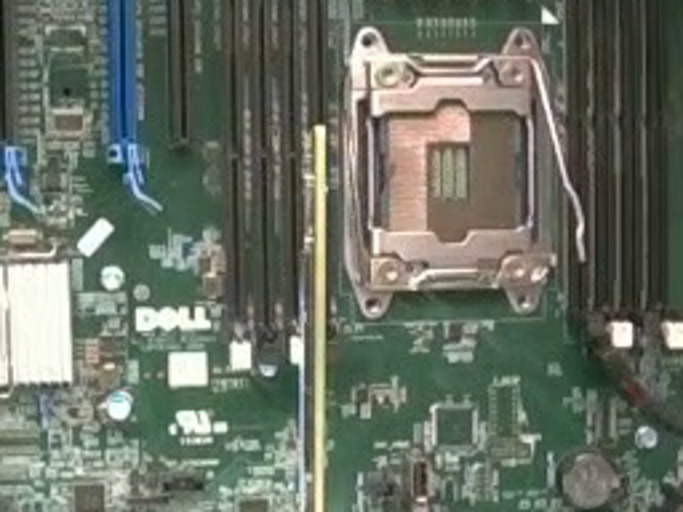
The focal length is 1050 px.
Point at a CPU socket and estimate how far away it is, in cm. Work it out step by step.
Location: (441, 129)
Edges: (450, 54), (450, 289)
Apparent span = 289 − 54 = 235 px
Real span ≈ 8.4 cm
Distance = focal length × real span / apparent span = 1050 × 8.4 / 235 = 37.5 cm
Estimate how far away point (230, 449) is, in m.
0.377
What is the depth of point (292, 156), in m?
0.372
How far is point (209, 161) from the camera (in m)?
0.372
